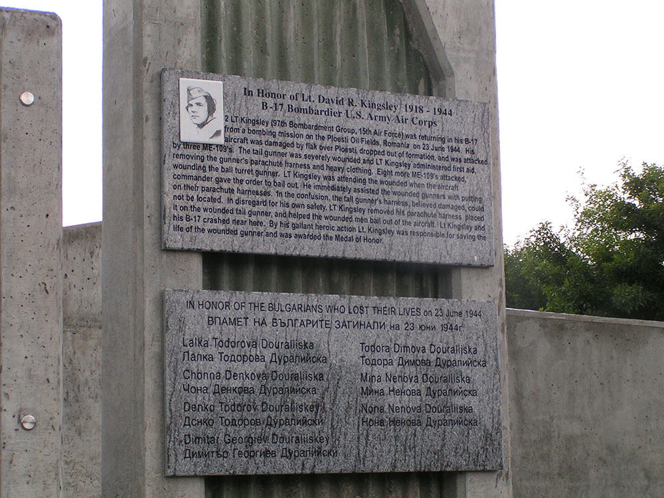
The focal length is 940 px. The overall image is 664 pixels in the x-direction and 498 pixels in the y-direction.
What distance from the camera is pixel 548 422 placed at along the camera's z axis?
6.79 meters

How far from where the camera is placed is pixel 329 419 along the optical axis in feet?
16.2

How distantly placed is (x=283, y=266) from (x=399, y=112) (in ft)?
3.74

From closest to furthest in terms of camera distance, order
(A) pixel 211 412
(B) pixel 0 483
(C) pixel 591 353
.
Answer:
(B) pixel 0 483
(A) pixel 211 412
(C) pixel 591 353

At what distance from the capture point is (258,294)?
4918 mm

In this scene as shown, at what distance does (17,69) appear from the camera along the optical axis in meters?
4.03

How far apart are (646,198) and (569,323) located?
39.2ft

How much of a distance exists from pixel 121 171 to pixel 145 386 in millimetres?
1196

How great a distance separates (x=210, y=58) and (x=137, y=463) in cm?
220

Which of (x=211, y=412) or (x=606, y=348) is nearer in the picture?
(x=211, y=412)

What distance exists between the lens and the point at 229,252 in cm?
493

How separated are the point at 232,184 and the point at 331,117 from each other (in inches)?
28.7

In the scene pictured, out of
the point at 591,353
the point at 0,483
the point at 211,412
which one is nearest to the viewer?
the point at 0,483

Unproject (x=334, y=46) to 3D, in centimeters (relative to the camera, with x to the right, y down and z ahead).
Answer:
(2, -119, 555)

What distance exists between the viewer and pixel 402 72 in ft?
18.8

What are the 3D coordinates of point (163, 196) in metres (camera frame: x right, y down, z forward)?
(-0.87, -0.27, 4.84)

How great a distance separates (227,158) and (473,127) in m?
1.57

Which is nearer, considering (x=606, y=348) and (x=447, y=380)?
(x=447, y=380)

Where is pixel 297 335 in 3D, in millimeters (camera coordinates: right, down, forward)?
(-183, 456, 4961)

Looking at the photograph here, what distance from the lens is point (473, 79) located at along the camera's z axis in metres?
5.79

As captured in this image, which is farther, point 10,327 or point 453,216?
point 453,216

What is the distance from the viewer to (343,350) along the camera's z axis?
16.5 feet

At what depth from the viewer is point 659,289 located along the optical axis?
56.3ft
